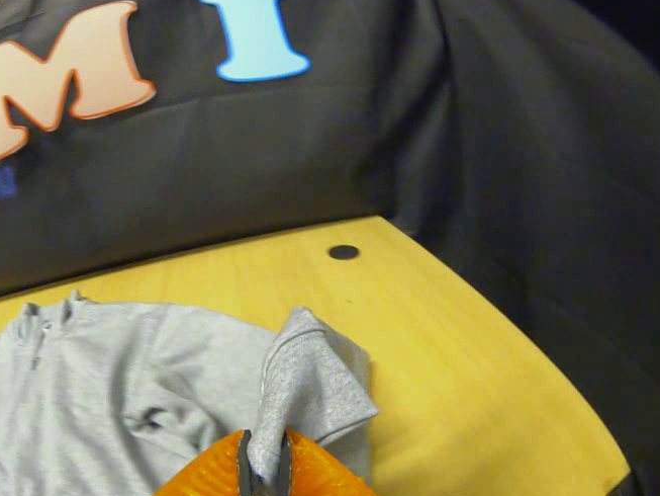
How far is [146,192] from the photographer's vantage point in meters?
0.53

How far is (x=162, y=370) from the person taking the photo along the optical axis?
294 millimetres

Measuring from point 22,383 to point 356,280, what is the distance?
526 millimetres

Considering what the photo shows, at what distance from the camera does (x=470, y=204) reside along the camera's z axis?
2.678ft

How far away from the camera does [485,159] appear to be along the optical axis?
28.74 inches

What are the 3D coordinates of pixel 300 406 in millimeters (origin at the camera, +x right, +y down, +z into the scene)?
(-12, 88, 142)

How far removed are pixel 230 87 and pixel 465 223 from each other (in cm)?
68.0

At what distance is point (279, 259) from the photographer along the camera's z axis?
56.4 centimetres

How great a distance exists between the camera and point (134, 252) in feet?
1.84

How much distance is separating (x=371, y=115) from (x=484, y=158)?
310 millimetres

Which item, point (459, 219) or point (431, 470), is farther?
point (459, 219)

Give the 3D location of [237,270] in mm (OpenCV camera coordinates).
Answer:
(-157, 42, 533)

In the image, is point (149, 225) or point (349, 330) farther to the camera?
point (149, 225)

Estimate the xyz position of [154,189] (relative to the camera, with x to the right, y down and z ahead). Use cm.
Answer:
(-31.8, -13.5, 53.5)

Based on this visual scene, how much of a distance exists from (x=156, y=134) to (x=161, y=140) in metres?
0.02

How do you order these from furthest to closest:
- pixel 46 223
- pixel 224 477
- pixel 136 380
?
pixel 46 223, pixel 136 380, pixel 224 477

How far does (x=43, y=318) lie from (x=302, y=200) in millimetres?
569

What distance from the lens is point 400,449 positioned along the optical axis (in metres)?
0.23

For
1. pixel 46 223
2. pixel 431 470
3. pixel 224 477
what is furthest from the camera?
pixel 46 223

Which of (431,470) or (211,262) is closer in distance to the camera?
(431,470)

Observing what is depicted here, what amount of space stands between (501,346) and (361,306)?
201mm

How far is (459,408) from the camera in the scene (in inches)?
10.72

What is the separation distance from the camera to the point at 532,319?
0.70 metres
